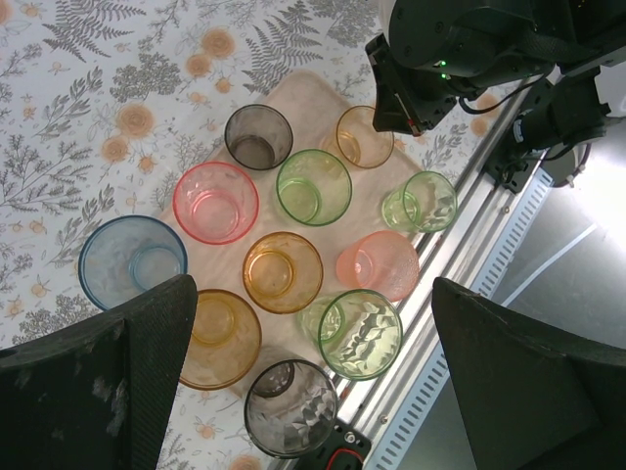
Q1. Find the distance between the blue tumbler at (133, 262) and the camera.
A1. 359 mm.

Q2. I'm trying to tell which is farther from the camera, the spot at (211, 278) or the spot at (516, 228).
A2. The spot at (516, 228).

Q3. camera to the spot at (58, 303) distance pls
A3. 417 mm.

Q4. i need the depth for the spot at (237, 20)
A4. 501 mm.

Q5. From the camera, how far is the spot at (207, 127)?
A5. 477 mm.

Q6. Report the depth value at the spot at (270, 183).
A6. 486 mm.

